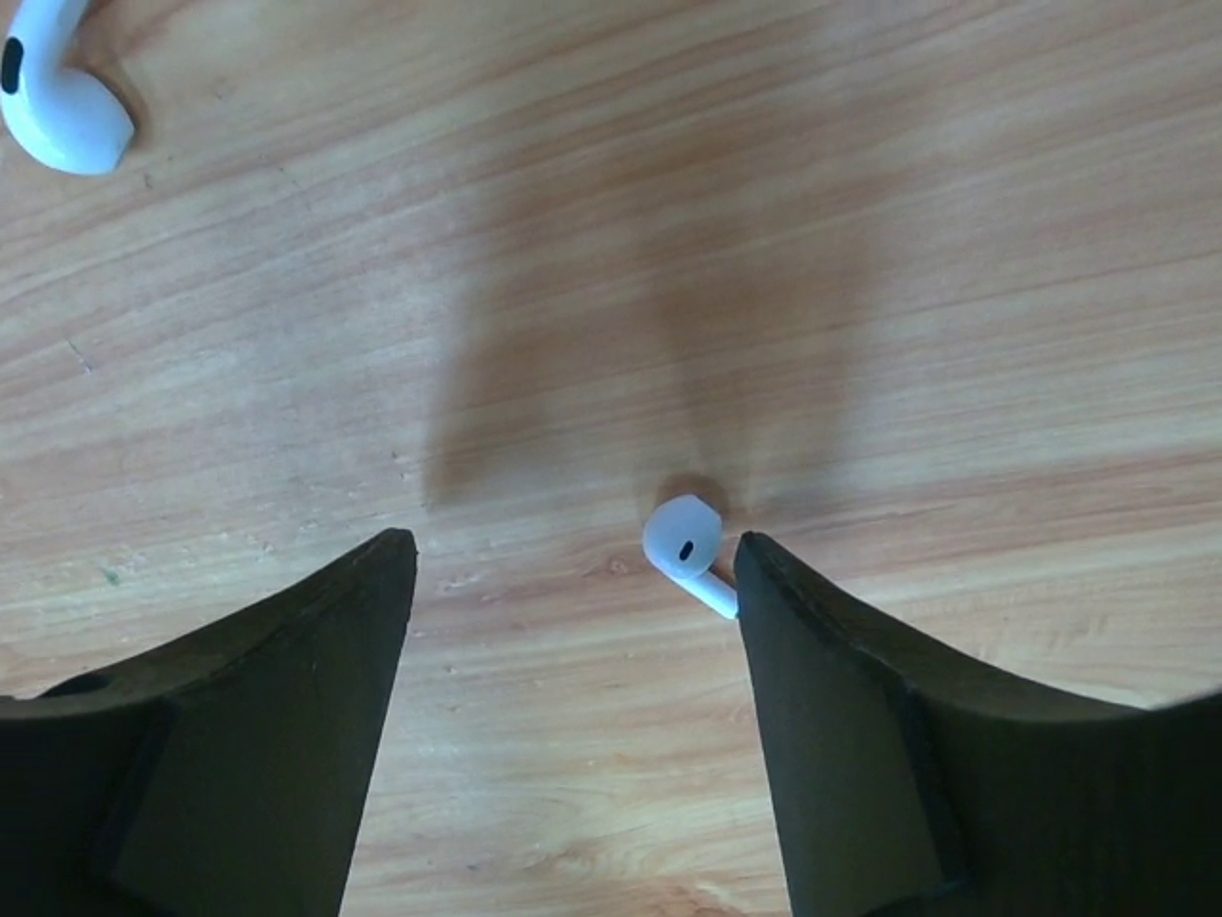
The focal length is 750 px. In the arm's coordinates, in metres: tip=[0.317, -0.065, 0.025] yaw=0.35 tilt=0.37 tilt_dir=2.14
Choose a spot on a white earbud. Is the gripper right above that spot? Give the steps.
White earbud: at (684, 545)
Spot straight below the gripper: (579, 521)
Gap right in the image ~ 0.022 m
Gap up in the image ~ -0.001 m
Image right, in the arm's axes = (cos(yaw), sin(yaw)) = (cos(0.35), sin(0.35)) = (0.939, 0.343)
Image up, in the arm's axes = (-sin(yaw), cos(yaw)) = (-0.343, 0.939)
Move = gap right * image right + gap up * image up = 0.022 * (0.939, 0.343) + (-0.001) * (-0.343, 0.939) = (0.021, 0.007) m
Target = tip + move = (0.317, -0.065) + (0.021, 0.007) = (0.338, -0.058) m
Length of the move = sqrt(0.021**2 + 0.007**2) = 0.022 m
Lined up (within 0.02 m)? 0.022 >= 0.02, so no
